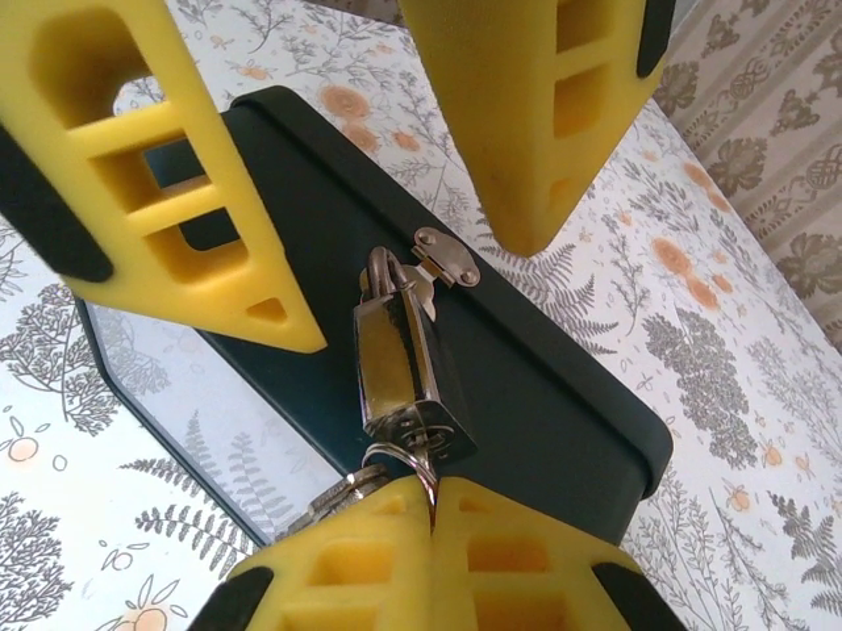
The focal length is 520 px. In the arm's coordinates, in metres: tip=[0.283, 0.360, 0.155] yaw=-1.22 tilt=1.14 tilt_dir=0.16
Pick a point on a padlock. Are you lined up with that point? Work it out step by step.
Padlock: pixel (411, 397)
Going straight down, the gripper lands at: (288, 619)
Offset right in the image ≈ -0.010 m (measured in the arm's xy plane; from this camera angle, the point appears right of the landing spot)
Offset up in the image ≈ 0.014 m
Image right, in the arm's axes = (cos(yaw), sin(yaw)) = (cos(-1.22), sin(-1.22)) = (0.344, -0.939)
Image up, in the arm's axes = (-sin(yaw), cos(yaw)) = (0.939, 0.344)
Move = offset right × image right + offset up × image up = -0.010 × (0.344, -0.939) + 0.014 × (0.939, 0.344) = (0.010, 0.014) m
Goal = tip + move = (0.283, 0.360) + (0.010, 0.014) = (0.293, 0.374) m
Distance to move = √(0.010² + 0.014²) = 0.017 m
Lined up (within 0.02 m)? 0.017 < 0.02, so yes
